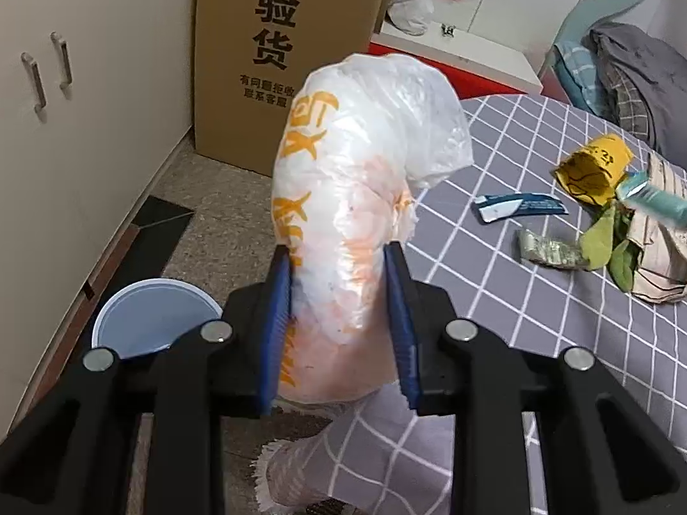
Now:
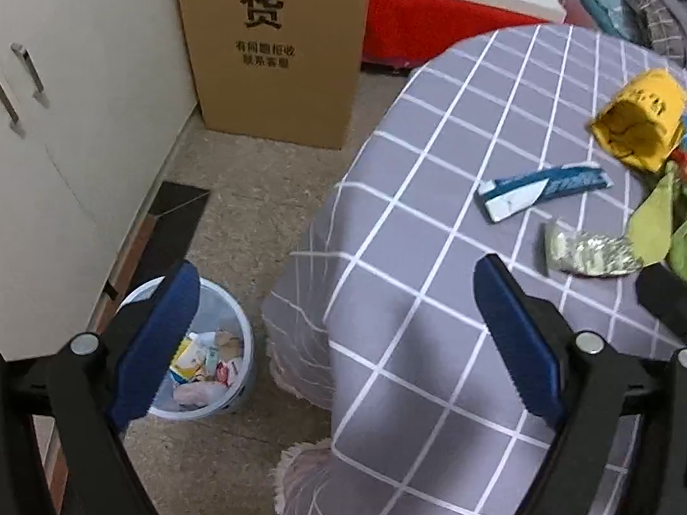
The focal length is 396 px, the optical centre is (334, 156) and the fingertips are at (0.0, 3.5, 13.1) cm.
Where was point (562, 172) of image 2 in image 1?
[532, 196]
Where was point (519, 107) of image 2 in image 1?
[502, 153]
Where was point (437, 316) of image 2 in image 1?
[448, 278]
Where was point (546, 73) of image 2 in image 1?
[524, 130]
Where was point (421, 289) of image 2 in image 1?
[438, 258]
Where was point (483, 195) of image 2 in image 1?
[477, 204]
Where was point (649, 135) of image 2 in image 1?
[599, 182]
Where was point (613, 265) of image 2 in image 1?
[567, 260]
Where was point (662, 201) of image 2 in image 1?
[606, 226]
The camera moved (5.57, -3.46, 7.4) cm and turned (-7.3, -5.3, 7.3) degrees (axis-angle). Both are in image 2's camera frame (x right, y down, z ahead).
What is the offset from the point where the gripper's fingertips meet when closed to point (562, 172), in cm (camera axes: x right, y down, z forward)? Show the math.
Match in image 1: (532, 196)
Lens distortion: large, but it has little effect on this depth
Without the rotation = (532, 196) rotated by (7.3, 5.3, -7.3) degrees = (580, 117)
Shift in y = 117 - 172 = -55 px
Pixels from centre = 117 - 156 = -39 px
Depth = (focal length × move down - pixels from centre × move ahead) / shift = (396 × (-3.46) - (-39) × 7.4) / (-55) = (-1370.16 - (-288.6)) / (-55) = -1081.56 / (-55) = 19.7 cm
Right of the camera ≈ 13.0 cm
Down from the camera ≈ 0.9 cm
Offset = (right, down, depth) - fingertips = (13.0, 0.9, 19.7) - (0.0, 3.5, 13.1) = (13.0, -2.6, 6.6) cm
Between the fingers? no
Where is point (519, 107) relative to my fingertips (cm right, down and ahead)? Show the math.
Match in image 1: (502, 153)
Lens distortion: large, but it has little effect on this depth
Without the rotation = (502, 153) rotated by (7.3, 5.3, -7.3) degrees = (544, 76)
Shift in y = 76 - 107 = -31 px
Pixels from centre = 76 - 156 = -80 px
Depth = (focal length × move down - pixels from centre × move ahead) / shift = (396 × (-3.46) - (-80) × 7.4) / (-31) = (-1370.16 - (-592)) / (-31) = -778.16 / (-31) = 25.1 cm
Right of the camera ≈ 12.8 cm
Down from the camera ≈ -3.4 cm
Offset = (right, down, depth) - fingertips = (12.8, -3.4, 25.1) - (0.0, 3.5, 13.1) = (12.8, -6.9, 12.0) cm
Between the fingers? no
